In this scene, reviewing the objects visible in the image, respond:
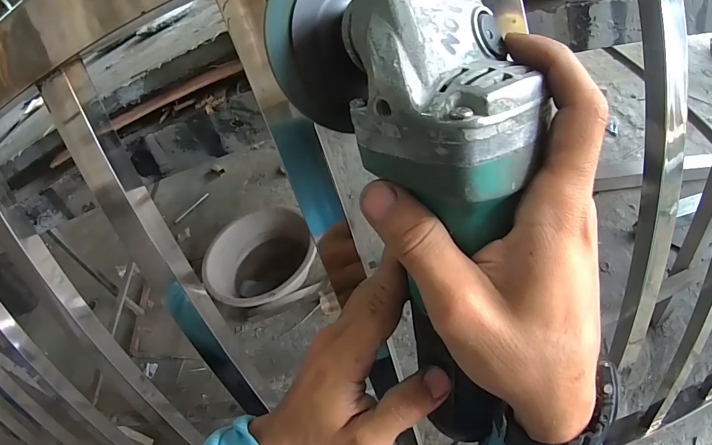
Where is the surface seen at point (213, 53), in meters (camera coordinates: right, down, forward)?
(-0.087, -0.107, 0.232)

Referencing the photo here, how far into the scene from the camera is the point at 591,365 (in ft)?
0.47

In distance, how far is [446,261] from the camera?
0.489 ft

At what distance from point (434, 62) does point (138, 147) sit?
0.704 ft

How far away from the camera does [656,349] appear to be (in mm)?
697

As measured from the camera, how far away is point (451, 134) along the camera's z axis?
0.13 m

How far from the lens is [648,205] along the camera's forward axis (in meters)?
0.26

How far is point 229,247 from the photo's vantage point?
1157 mm

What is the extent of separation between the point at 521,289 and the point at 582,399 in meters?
0.06

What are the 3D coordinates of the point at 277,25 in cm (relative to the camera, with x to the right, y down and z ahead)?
(-3.2, -8.5, 16.0)

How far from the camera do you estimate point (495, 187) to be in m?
0.14

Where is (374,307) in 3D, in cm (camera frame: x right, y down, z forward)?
(1.0, 4.4, 21.0)

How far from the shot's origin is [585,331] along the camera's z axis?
138 millimetres

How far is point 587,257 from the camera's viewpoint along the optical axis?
139mm
